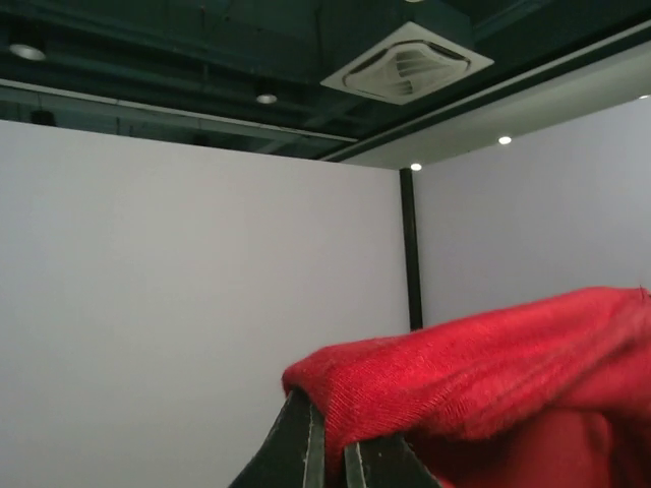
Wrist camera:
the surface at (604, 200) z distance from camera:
831 millimetres
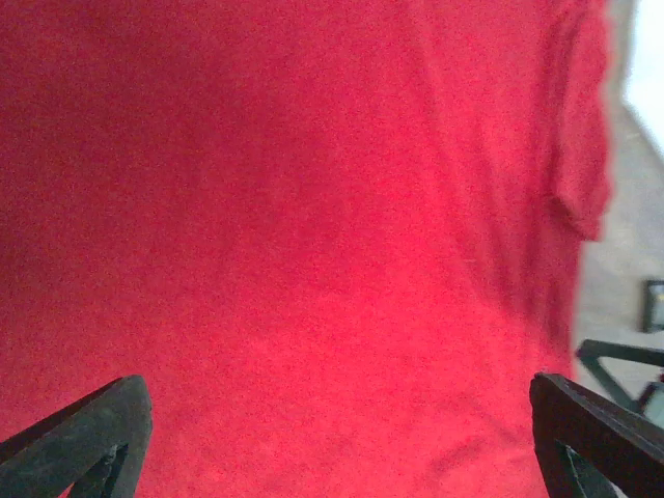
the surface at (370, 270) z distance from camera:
208 millimetres
